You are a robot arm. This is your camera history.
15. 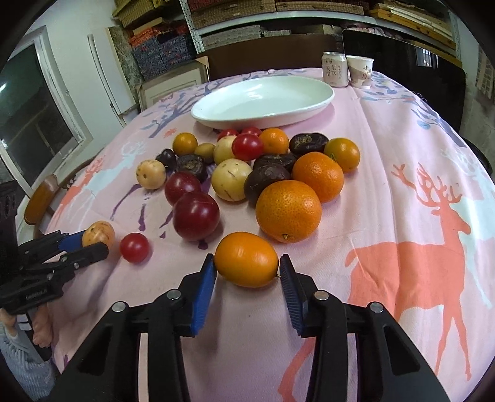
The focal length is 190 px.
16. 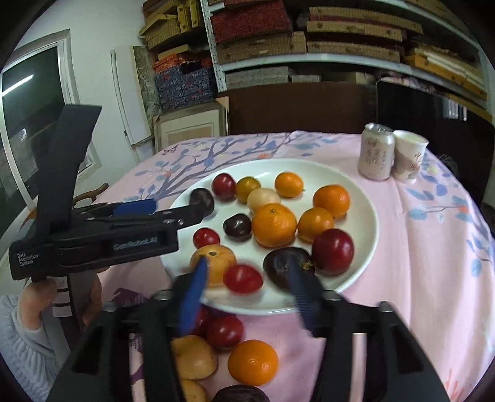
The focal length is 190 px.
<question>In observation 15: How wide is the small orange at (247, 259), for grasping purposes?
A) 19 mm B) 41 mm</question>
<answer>B</answer>
